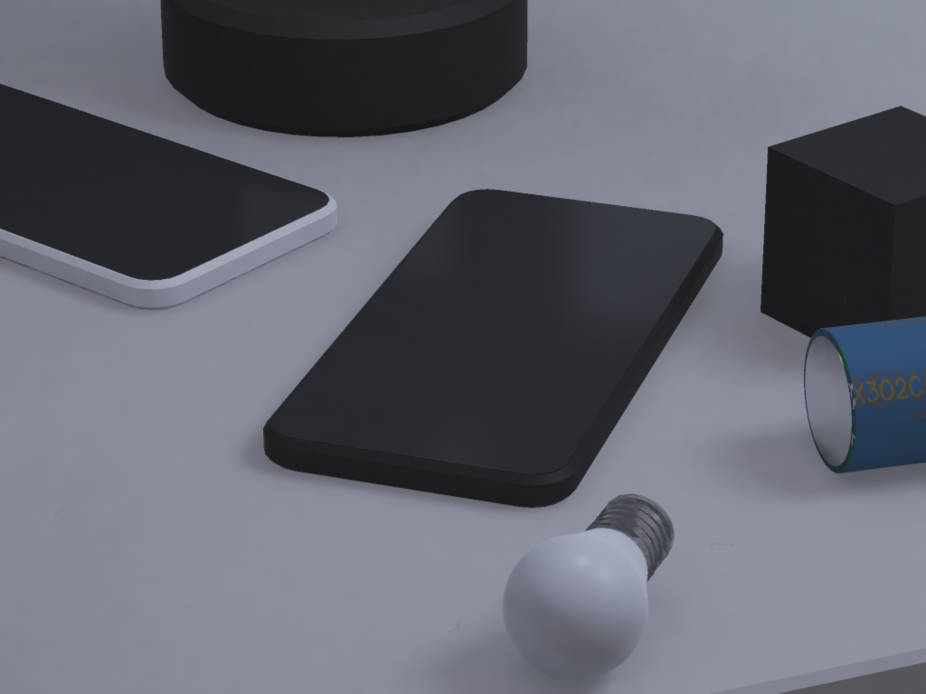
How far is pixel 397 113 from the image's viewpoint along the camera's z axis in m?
0.899

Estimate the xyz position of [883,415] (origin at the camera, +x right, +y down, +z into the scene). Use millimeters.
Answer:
(93, 15, 705)

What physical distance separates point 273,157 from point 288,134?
0.017m

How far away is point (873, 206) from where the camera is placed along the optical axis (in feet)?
2.474

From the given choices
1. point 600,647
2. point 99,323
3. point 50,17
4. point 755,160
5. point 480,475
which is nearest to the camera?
point 600,647

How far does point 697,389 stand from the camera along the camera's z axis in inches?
29.96

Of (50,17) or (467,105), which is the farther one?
(50,17)

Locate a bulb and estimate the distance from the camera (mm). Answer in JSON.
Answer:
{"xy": [588, 591], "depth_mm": 628}

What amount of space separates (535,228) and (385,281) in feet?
0.164

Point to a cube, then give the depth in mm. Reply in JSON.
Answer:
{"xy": [846, 224], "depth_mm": 764}

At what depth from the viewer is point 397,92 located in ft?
2.939

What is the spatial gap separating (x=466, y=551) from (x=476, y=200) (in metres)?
0.172

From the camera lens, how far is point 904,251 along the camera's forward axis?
2.479ft

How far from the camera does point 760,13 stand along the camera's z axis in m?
0.994

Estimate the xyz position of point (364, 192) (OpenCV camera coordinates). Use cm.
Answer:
(-2.7, -4.2, 86.8)

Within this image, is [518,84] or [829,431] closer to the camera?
[829,431]

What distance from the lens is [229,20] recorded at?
89.6 centimetres

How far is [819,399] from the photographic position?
0.725m

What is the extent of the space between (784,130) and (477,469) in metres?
0.235
